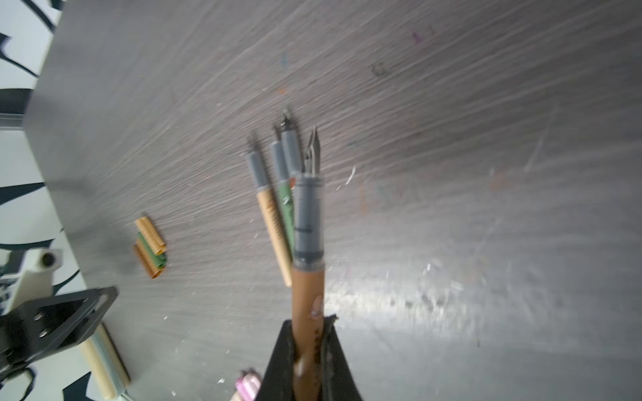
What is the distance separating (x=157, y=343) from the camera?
1.346 feet

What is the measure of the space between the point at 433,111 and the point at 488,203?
0.177ft

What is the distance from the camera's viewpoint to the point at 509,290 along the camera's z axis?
0.122 meters

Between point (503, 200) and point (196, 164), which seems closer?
point (503, 200)

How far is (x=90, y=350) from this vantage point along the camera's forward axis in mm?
544

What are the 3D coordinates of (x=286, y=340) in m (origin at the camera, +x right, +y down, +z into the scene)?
(-0.008, 0.046, 0.081)

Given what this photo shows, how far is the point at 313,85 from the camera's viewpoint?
15.3 cm

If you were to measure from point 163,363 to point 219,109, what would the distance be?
460mm

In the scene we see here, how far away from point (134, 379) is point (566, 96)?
2.722 ft

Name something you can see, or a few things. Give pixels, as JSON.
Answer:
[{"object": "brown uncapped pen", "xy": [307, 291]}]

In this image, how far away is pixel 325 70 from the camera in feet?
0.480

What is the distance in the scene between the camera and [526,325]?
12.2cm

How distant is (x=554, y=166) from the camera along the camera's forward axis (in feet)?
0.338

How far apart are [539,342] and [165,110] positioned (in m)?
0.345

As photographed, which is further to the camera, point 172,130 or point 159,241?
point 159,241

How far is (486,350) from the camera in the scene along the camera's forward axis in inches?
5.29

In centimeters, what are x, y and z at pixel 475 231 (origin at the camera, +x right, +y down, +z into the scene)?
(9.3, 1.5, 12.4)

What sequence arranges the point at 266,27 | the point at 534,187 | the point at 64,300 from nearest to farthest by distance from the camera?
1. the point at 534,187
2. the point at 266,27
3. the point at 64,300
